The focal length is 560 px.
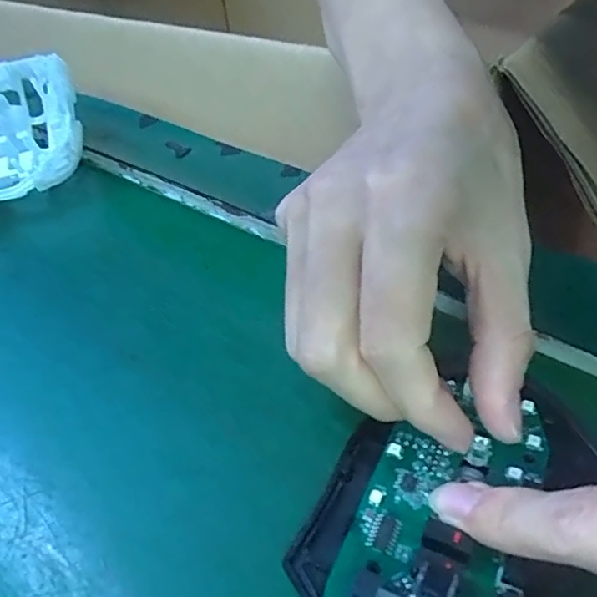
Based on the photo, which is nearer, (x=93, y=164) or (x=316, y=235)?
(x=316, y=235)

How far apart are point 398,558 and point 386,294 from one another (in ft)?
0.228

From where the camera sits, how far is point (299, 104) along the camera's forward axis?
0.322 metres

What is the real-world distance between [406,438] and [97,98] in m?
0.325

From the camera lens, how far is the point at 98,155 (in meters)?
0.338

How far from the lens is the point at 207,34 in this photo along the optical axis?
33.4 cm

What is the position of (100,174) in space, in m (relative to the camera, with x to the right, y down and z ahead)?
(-0.116, -0.073, 0.332)

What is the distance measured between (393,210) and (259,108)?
21.5 centimetres

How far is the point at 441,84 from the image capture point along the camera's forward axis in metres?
0.179

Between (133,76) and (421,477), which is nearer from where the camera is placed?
(421,477)

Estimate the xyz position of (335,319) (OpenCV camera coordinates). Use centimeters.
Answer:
(1.0, 0.6, 15.4)

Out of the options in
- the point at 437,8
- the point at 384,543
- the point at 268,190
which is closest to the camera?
the point at 384,543

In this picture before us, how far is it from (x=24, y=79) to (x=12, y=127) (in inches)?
1.15

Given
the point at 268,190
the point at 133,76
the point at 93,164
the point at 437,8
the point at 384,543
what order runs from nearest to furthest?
1. the point at 384,543
2. the point at 437,8
3. the point at 268,190
4. the point at 93,164
5. the point at 133,76

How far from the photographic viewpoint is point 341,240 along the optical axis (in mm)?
152

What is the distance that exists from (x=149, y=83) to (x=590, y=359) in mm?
309

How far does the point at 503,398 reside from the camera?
0.157m

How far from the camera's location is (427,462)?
16.5cm

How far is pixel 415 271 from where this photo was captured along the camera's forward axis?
144 millimetres

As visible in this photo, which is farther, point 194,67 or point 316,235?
point 194,67

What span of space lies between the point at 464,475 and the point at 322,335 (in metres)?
0.060

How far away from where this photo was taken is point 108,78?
38.8cm

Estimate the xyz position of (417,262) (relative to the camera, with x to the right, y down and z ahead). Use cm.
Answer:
(3.1, -0.9, 14.4)
